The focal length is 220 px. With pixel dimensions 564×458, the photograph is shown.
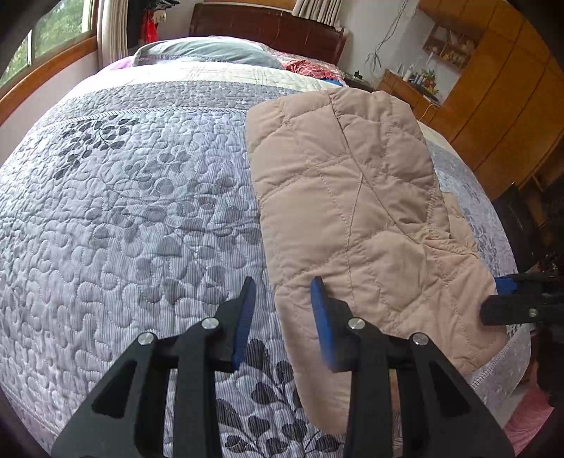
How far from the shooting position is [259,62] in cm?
69.4

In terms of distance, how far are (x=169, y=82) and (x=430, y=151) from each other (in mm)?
707

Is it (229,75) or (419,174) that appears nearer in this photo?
(419,174)

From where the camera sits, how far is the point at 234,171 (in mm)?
253

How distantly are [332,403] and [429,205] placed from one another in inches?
6.44

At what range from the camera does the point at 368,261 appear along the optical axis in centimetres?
13.0

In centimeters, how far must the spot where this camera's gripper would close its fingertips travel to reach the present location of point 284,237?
3.7

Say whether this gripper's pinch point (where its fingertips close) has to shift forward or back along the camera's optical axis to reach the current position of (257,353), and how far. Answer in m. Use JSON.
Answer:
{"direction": "forward", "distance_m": 0.026}

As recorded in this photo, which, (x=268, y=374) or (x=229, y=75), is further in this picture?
(x=229, y=75)

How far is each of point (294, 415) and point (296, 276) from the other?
0.13m

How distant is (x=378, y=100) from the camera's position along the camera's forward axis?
6.91 inches

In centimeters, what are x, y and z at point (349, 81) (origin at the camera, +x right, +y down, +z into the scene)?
(78.1, -175.8, 199.4)

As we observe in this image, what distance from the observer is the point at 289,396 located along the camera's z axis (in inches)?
5.65

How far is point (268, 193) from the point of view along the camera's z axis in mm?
170

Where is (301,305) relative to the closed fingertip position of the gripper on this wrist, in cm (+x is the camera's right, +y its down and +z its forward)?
(1.2, 1.2, 0.2)

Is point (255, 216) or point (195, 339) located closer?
point (195, 339)

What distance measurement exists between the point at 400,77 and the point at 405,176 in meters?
2.96

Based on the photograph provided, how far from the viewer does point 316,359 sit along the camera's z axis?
0.377 ft

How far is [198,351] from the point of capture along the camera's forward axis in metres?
0.06

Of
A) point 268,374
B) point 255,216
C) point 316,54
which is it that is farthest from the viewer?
point 316,54

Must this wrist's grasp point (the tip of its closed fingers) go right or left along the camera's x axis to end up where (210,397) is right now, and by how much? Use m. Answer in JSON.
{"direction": "left", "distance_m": 0.021}

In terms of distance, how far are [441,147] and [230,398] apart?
0.89m

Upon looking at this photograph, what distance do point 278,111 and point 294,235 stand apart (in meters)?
0.13

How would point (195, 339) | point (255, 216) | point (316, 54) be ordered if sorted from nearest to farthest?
point (195, 339)
point (255, 216)
point (316, 54)

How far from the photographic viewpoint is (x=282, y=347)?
0.16m

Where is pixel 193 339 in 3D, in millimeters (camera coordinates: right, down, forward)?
(-33, 40, 68)

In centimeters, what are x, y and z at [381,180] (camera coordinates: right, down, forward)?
(7.7, -4.0, 15.3)
